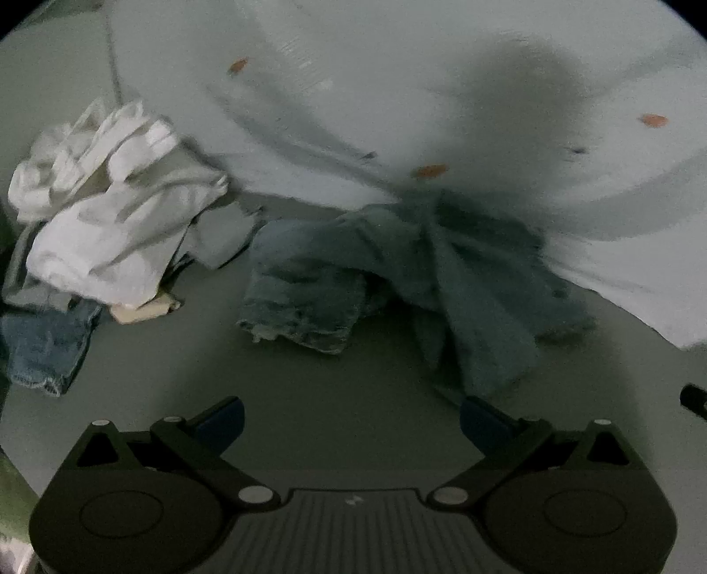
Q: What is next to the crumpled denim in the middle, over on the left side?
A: A pile of mostly white cloth
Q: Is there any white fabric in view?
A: Yes, there is.
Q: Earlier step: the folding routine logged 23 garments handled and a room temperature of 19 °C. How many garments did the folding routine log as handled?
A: The folding routine logged 23 garments handled.
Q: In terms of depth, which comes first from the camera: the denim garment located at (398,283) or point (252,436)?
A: Point (252,436) is closer to the camera.
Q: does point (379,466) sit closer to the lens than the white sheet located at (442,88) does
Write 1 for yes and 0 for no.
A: 1
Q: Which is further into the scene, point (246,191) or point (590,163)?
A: That would be point (246,191).
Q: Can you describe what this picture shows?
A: A dark gripper faces a grey surface holding crumpled blue denim, with a pile of white and blue clothing to the left and a pale backdrop with orange marks behind.
